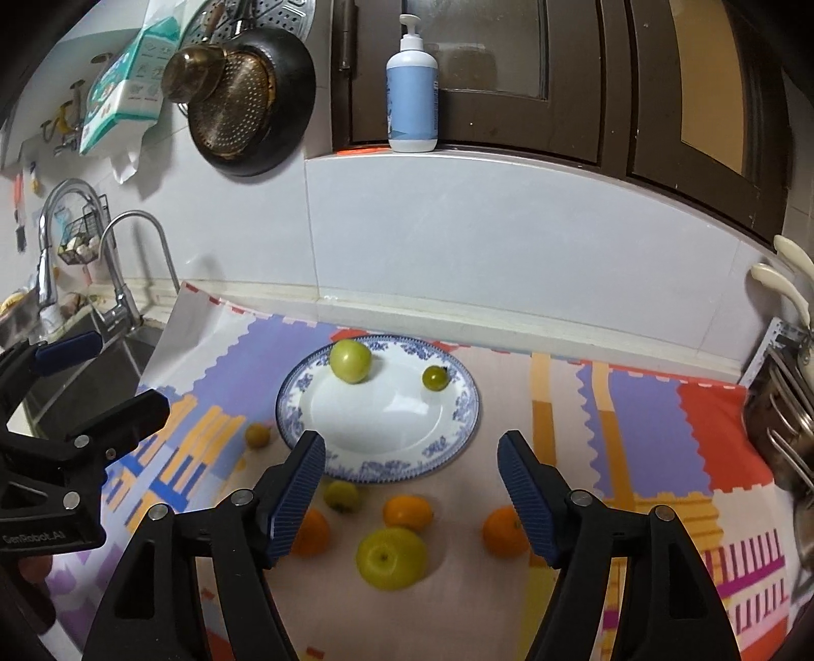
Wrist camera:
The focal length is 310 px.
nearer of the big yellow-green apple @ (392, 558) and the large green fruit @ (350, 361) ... big yellow-green apple
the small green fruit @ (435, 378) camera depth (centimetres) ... 35
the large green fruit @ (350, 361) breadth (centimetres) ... 5
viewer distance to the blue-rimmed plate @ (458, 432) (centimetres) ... 29
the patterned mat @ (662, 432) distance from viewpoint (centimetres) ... 29
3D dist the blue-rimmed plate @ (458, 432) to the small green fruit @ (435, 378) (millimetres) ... 74
